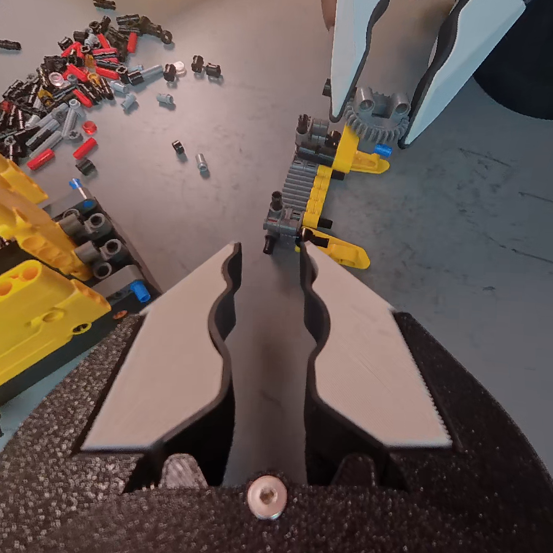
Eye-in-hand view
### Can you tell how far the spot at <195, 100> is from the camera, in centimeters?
About 22.2 cm from the camera.

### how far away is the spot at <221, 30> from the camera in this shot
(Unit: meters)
Maybe 0.246 m.

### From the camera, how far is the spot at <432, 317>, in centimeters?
Roughly 16.5 cm from the viewpoint.

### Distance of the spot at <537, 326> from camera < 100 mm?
No

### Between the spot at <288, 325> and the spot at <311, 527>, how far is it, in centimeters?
roughly 11.8 cm

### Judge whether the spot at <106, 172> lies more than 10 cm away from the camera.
Yes

